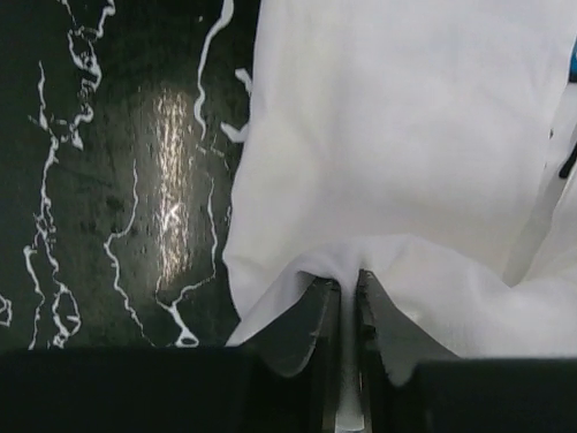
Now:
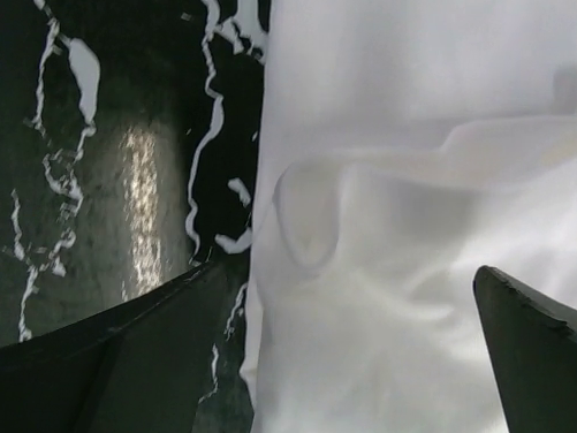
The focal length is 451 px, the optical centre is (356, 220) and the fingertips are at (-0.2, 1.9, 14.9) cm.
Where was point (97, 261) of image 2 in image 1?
[112, 138]
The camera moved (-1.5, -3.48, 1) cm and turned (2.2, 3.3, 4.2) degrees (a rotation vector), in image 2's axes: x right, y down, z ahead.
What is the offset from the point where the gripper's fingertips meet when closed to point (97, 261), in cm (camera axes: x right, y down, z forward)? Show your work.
Same point in image 1: (112, 138)
Lens distortion: small
With the camera's turn undone = (112, 138) rotated by (-2.2, -3.3, -4.2) degrees = (74, 173)
Disparity in y = 173 - 261 = -88 px
Pixels from centre = 173 - 220 = -47 px
Depth = (focal length * move down - pixels from centre * move ahead) / disparity = (451 * (-3.48) - (-47) * 1) / (-88) = (-1569.48 - (-47)) / (-88) = -1522.48 / (-88) = 17.3 cm
Right of the camera ~ -10.1 cm
Down from the camera ~ 1.6 cm
Offset = (right, down, depth) - fingertips = (-10.1, 1.6, 17.3) - (-0.2, 1.9, 14.9) = (-9.9, -0.3, 2.4) cm
If I closed now, would that point be between the fingertips? no
